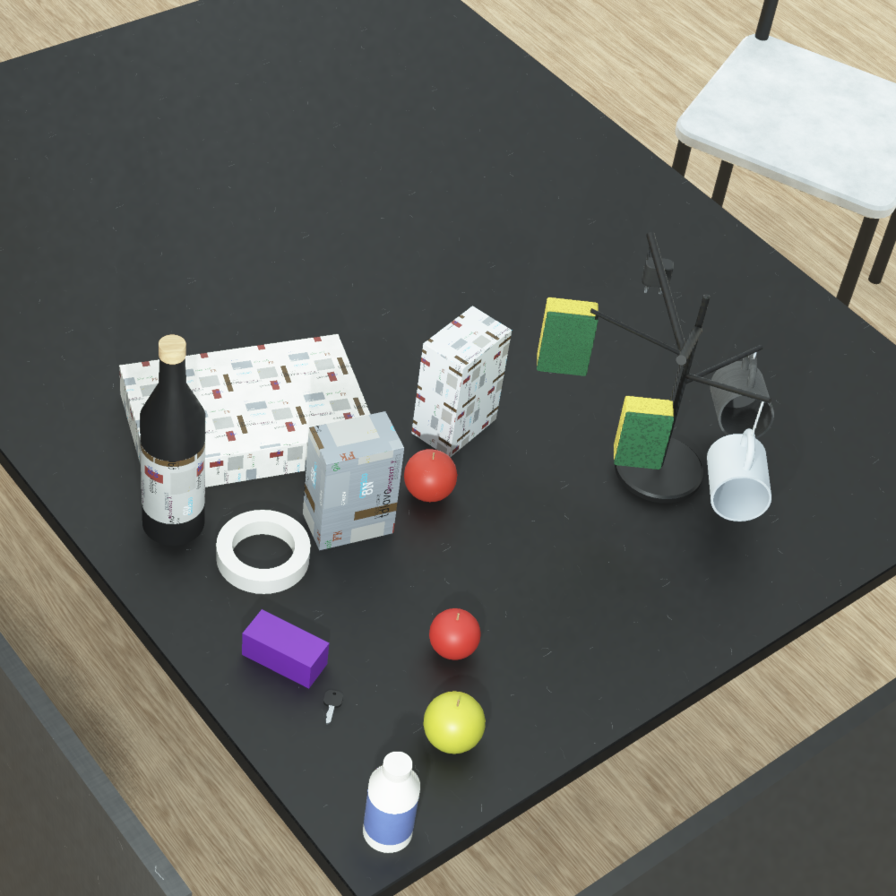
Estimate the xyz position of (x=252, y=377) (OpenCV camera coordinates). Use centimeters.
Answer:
(-25.4, -9.1, 232.9)

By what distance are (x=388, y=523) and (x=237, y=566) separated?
0.652ft

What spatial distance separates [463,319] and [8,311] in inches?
25.11

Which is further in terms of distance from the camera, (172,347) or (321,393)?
(321,393)

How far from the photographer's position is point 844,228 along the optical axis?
3.991m

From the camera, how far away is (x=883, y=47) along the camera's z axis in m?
4.522

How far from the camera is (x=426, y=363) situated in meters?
2.265

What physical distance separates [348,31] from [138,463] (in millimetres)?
1036

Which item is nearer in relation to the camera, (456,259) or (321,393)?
(321,393)

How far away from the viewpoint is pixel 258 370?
7.675 feet

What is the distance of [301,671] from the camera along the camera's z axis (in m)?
2.050

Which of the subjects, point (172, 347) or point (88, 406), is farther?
point (88, 406)

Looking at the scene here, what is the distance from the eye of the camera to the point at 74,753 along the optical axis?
66.04 inches

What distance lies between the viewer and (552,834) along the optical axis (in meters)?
2.833

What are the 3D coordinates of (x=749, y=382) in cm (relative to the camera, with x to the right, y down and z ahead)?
(38.7, -8.4, 230.6)

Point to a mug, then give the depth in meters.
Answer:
(738, 477), 2.217 meters

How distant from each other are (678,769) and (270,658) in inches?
43.03

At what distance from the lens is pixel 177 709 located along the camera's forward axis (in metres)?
2.922
